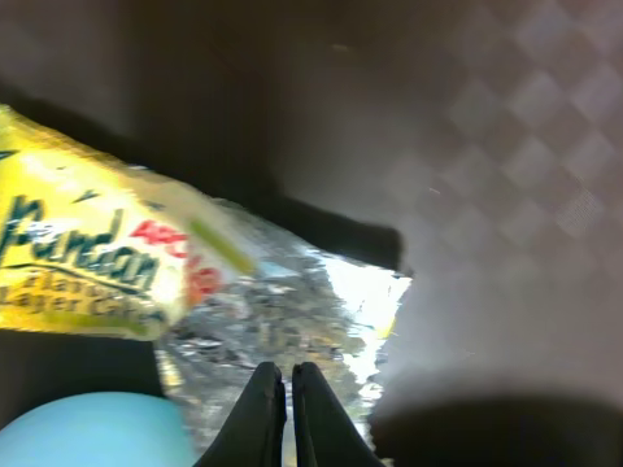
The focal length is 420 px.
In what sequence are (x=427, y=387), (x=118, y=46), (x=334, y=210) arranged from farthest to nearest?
1. (x=427, y=387)
2. (x=334, y=210)
3. (x=118, y=46)

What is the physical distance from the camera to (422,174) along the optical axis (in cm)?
12.0

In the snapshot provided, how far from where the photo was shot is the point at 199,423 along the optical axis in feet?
0.385

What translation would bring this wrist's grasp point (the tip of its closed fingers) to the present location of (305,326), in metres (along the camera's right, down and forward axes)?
(0.005, -0.008, 0.024)

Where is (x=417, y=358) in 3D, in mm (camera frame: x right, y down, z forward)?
(35, 42, 142)

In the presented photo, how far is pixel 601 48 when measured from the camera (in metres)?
0.112

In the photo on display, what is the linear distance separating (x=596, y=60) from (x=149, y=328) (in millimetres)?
138

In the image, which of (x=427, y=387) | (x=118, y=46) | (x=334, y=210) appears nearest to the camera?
(x=118, y=46)

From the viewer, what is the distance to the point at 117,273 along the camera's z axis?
10.6 centimetres

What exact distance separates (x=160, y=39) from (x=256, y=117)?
0.097ft

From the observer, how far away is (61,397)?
133 millimetres

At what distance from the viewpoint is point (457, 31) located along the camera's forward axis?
0.351 ft

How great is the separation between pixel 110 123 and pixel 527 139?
4.41 inches

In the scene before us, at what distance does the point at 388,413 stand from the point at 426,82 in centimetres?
11.0

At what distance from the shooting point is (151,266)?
10.7cm

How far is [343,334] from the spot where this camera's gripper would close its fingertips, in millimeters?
35

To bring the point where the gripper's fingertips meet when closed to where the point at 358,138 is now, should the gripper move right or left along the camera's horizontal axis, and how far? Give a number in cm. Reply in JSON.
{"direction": "right", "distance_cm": 1.9}

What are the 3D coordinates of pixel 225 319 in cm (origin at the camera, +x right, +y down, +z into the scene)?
(-2.4, 2.3, 11.3)

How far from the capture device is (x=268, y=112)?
4.30 inches

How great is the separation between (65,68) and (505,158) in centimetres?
11.8

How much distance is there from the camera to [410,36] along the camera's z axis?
0.349 ft

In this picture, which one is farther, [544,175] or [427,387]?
[427,387]

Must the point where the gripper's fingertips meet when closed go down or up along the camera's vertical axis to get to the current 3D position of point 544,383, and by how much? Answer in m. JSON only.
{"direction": "down", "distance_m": 0.019}

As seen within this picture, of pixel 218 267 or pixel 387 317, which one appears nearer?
pixel 218 267

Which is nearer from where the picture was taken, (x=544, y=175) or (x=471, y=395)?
(x=544, y=175)

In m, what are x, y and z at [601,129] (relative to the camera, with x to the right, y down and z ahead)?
(0.080, -0.029, 0.120)

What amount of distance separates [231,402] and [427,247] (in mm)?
72
